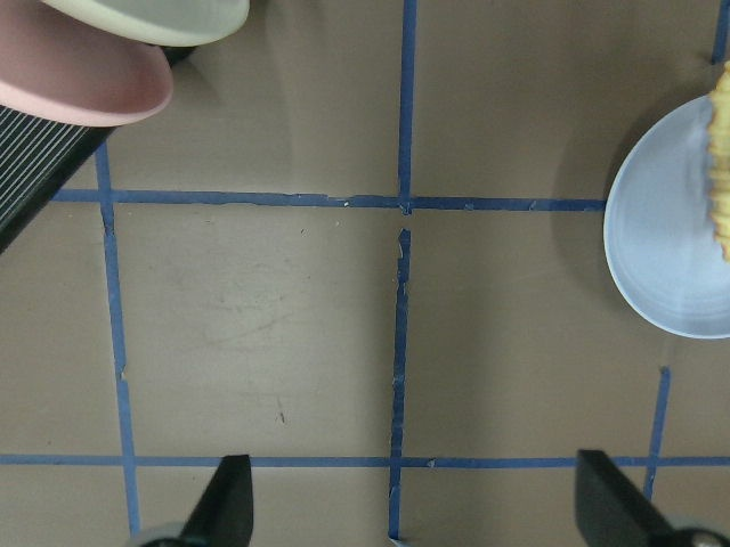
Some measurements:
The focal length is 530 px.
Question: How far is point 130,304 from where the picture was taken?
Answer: 443 mm.

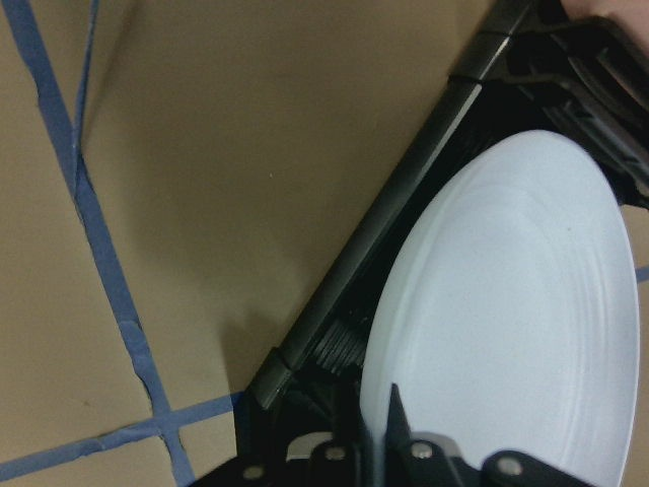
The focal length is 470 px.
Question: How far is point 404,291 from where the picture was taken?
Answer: 163 mm.

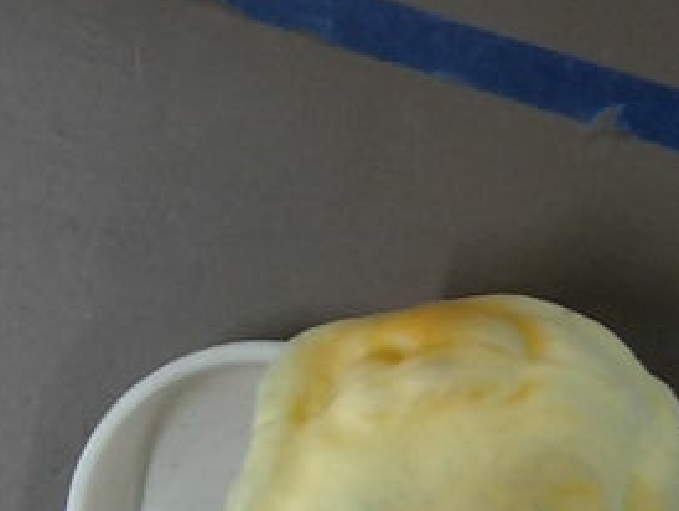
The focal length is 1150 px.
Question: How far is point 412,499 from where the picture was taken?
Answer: 155 mm.

